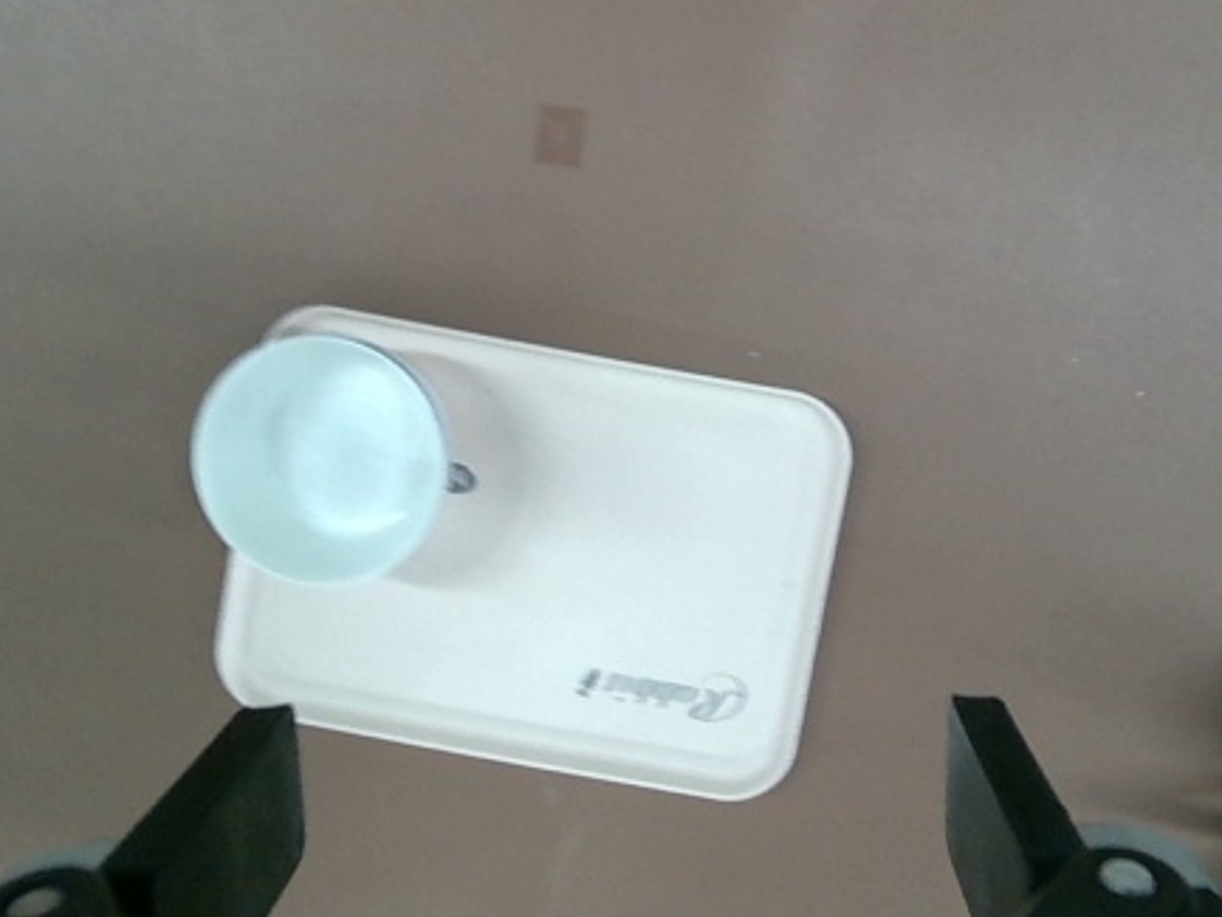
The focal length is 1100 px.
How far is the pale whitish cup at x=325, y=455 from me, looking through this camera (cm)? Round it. 55 cm.
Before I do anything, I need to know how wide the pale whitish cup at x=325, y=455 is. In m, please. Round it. 0.12 m.
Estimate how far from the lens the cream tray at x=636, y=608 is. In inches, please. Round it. 22 in.
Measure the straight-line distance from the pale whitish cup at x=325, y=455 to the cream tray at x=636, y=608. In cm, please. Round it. 18 cm.
